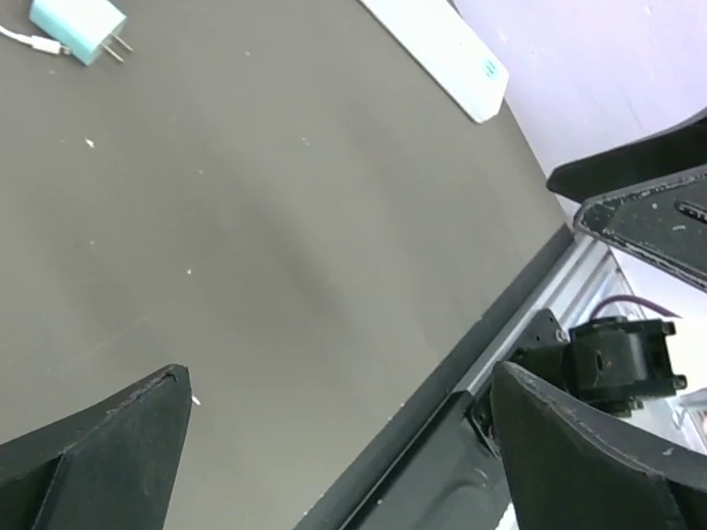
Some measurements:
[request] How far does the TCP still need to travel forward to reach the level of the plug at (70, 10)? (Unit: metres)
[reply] 0.282 metres.
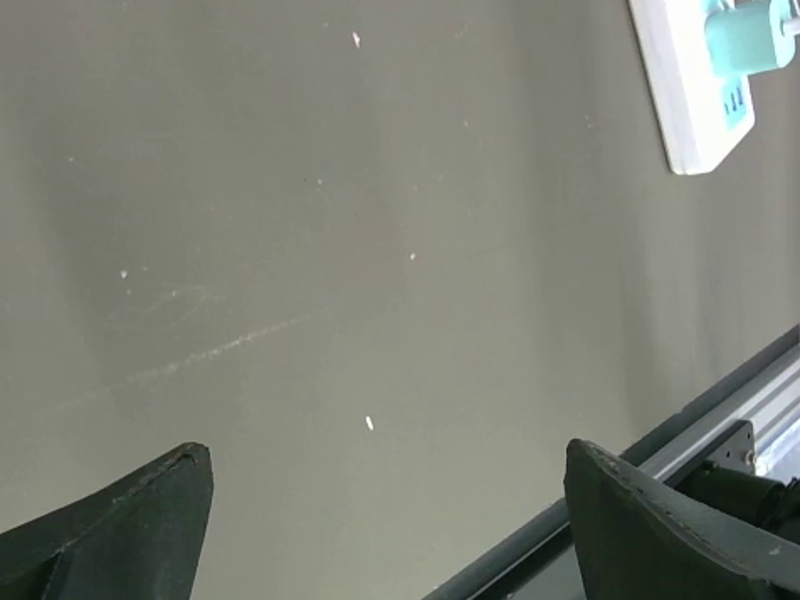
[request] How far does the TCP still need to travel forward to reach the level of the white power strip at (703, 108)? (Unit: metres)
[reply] 0.346 metres.
